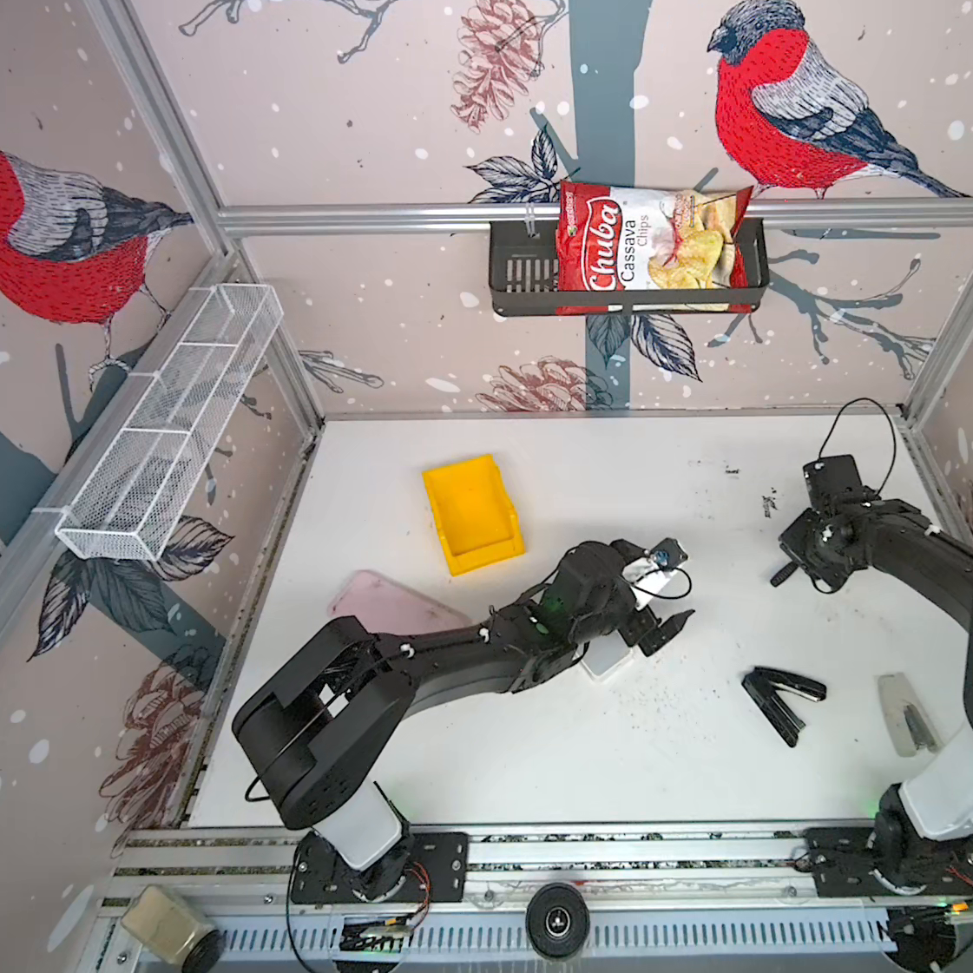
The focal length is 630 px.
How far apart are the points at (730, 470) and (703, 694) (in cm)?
42.3
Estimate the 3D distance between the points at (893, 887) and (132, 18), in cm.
135.0
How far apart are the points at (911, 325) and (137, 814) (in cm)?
137.5
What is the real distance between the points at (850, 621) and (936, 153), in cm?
69.7
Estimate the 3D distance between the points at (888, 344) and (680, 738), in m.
0.80
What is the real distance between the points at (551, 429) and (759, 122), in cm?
64.4
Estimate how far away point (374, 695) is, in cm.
45.6
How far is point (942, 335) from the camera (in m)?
1.13
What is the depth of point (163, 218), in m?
0.86
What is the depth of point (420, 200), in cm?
90.9
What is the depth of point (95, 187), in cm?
74.5
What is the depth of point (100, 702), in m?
0.77
